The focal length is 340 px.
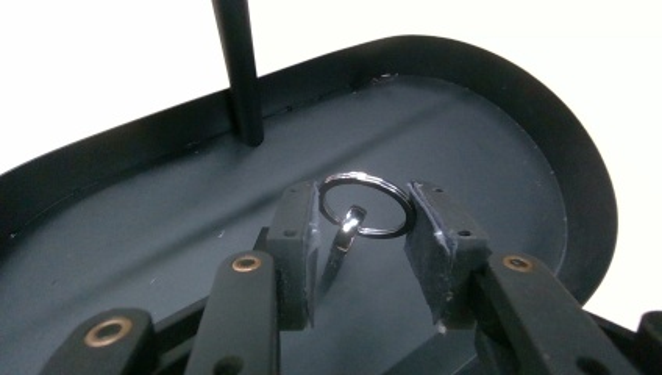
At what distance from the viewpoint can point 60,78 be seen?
0.182m

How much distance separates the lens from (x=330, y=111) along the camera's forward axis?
0.190m

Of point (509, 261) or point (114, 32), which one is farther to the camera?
point (114, 32)

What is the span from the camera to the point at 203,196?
0.159 meters

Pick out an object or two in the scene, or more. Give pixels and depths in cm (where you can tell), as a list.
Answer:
- black oval tray [500, 86]: 19.9 cm
- thin silver metal ring [364, 205]

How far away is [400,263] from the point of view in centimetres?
15.8

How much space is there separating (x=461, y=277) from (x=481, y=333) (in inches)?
0.48

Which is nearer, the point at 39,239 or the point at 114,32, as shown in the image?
the point at 39,239

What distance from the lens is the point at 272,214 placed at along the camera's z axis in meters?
0.160

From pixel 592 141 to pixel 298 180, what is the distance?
149 mm

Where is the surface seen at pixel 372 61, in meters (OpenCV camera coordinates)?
(0.023, -0.071, 0.191)

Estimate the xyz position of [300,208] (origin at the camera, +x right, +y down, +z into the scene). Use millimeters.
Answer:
(-8, 5, 89)

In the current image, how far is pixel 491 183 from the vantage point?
18.4 cm

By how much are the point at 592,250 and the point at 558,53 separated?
0.518 feet

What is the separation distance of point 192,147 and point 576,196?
0.201m

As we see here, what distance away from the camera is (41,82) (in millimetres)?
180

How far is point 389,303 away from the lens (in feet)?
0.491

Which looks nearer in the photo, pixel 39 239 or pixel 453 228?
pixel 453 228
